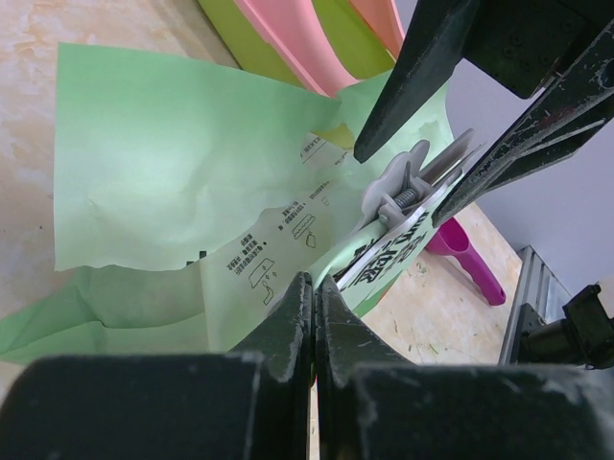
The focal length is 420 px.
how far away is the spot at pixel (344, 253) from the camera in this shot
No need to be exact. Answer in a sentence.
In camera coordinates, the spot at pixel (344, 253) has a depth of 154 mm.
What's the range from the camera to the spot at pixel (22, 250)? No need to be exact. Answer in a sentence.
The spot at pixel (22, 250) appears at a camera distance of 254 mm.
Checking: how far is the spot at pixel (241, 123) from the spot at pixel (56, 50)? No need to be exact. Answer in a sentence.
The straight-line distance between the spot at pixel (241, 123) and the spot at pixel (56, 50) is 265 mm.
